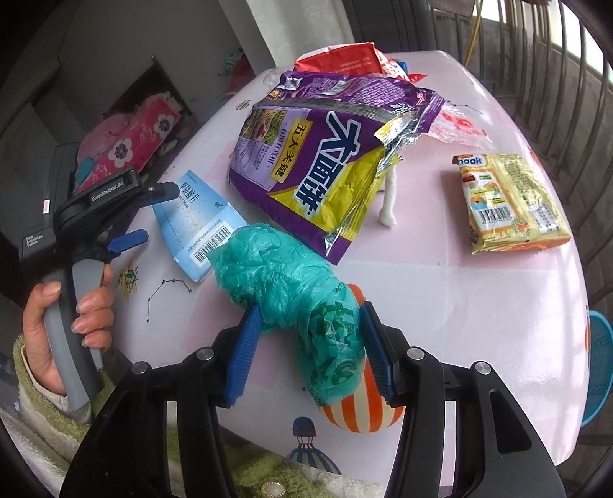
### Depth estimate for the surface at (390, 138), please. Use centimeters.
about 12.9 centimeters

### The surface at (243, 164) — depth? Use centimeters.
about 21.6 centimeters

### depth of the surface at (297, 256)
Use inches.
about 5.0 inches

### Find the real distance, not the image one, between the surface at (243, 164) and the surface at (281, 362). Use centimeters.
about 18.2 centimeters

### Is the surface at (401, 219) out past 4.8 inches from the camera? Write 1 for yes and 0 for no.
1

